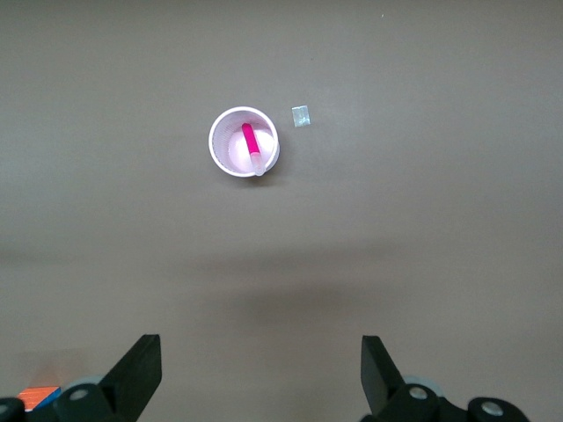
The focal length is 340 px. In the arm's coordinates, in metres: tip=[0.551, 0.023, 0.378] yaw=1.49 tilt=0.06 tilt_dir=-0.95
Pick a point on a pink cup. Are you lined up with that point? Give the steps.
Pink cup: pixel (229, 153)
Where the gripper would land: (289, 223)
Error right in the image ≈ -0.089 m
Error up in the image ≈ 0.111 m
Image right, in the arm's axes = (cos(yaw), sin(yaw)) = (cos(1.49), sin(1.49)) = (0.081, 0.997)
Image up, in the arm's axes = (-sin(yaw), cos(yaw)) = (-0.997, 0.081)
Move = error right * image right + error up * image up = -0.089 * (0.081, 0.997) + 0.111 * (-0.997, 0.081) = (-0.118, -0.080) m
New position = tip + move = (0.551, 0.023) + (-0.118, -0.080) = (0.433, -0.057) m
Distance to move = sqrt((-0.118)^2 + (-0.080)^2) = 0.143 m
Lined up (within 0.02 m)? 0.143 >= 0.02, so no
